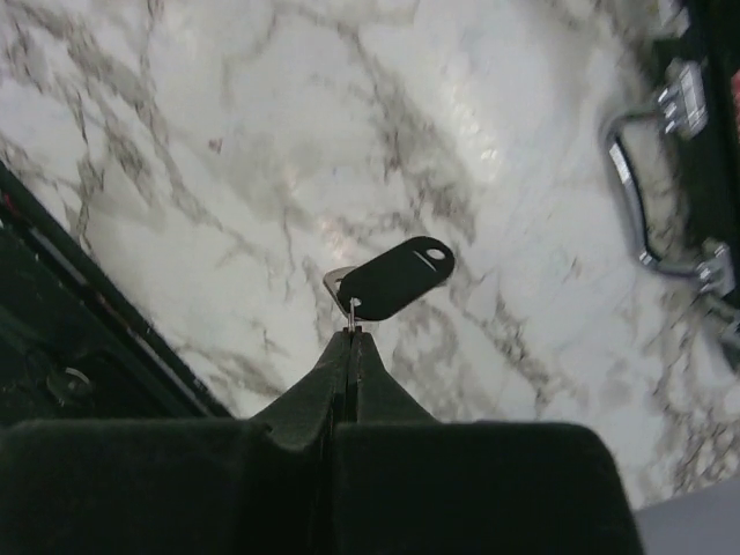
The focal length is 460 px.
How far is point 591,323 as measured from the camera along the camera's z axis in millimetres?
296

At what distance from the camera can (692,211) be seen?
0.817ft

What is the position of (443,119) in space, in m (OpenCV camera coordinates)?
(0.037, -0.084, 0.237)

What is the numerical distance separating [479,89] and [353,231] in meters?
0.10

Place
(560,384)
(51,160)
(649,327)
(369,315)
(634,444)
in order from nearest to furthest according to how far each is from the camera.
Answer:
(369,315)
(51,160)
(649,327)
(560,384)
(634,444)

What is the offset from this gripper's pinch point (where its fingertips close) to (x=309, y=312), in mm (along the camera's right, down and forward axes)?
(-35, 1, 142)

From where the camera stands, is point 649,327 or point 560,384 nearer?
point 649,327

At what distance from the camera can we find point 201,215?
0.26 meters

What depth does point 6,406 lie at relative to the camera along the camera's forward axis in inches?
12.62

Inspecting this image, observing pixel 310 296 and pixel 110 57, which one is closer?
pixel 110 57

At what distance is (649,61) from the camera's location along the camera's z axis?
0.737 ft

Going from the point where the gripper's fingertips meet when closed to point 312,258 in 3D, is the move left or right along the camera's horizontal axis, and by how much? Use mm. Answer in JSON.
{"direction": "left", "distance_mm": 30}

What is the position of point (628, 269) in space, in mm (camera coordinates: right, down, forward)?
(158, -6, 278)

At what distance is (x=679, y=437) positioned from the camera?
345mm

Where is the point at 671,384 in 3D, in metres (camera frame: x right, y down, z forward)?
(0.212, 0.074, 0.320)

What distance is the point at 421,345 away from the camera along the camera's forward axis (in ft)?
0.99

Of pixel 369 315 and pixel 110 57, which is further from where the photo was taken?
pixel 110 57

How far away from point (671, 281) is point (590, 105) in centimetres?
12.7

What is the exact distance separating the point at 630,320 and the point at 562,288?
56 millimetres

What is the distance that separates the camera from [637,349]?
0.31 metres

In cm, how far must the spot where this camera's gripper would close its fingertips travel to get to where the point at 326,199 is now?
12.8

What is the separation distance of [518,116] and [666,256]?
0.425 feet

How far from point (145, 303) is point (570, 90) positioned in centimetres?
27.6

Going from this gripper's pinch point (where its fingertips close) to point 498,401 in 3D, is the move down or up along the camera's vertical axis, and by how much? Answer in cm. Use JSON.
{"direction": "down", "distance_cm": 6.8}

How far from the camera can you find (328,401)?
0.287ft

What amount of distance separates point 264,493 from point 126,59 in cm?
25.0

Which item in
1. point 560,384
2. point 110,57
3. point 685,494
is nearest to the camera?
point 110,57
